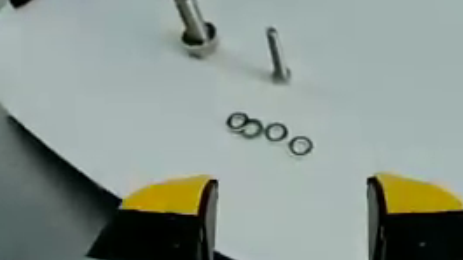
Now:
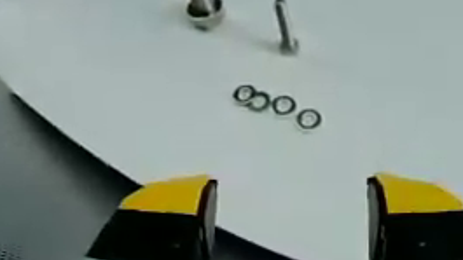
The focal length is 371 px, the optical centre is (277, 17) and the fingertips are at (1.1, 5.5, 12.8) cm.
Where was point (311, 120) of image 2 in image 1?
[302, 147]
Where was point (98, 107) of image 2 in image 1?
[93, 131]
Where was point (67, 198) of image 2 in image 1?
[61, 218]
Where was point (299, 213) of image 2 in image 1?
[292, 237]
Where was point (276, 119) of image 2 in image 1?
[269, 146]
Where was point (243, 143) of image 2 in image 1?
[237, 169]
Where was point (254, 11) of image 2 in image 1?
[247, 40]
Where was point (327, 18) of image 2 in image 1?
[319, 44]
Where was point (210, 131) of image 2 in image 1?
[203, 157]
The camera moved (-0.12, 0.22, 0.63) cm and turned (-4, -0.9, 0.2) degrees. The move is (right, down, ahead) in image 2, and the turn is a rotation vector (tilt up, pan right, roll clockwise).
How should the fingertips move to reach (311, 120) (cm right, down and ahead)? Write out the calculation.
In image 1: (302, 147)
Lens distortion: small
With the camera's turn undone = (302, 147) rotated by (4, 0.9, -0.2) degrees = (308, 119)
Shift in x = 308 - 311 = -3 px, too small to triangulate
Depth ≈ 27.3 cm
Right of the camera ≈ 2.6 cm
Down from the camera ≈ 7.8 cm
From the fingertips = (right, down, depth) - fingertips = (2.6, 7.8, 27.3) - (1.1, 5.5, 12.8) = (1.5, 2.3, 14.5) cm
Between the fingers? no
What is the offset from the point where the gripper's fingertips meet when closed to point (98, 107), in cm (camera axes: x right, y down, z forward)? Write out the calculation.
In image 1: (93, 131)
Lens distortion: too large to triangulate
Depth ≈ 31.3 cm
Right of the camera ≈ -16.8 cm
Down from the camera ≈ 8.5 cm
From the fingertips = (right, down, depth) - fingertips = (-16.8, 8.5, 31.3) - (1.1, 5.5, 12.8) = (-17.9, 3.0, 18.5) cm
Between the fingers? no
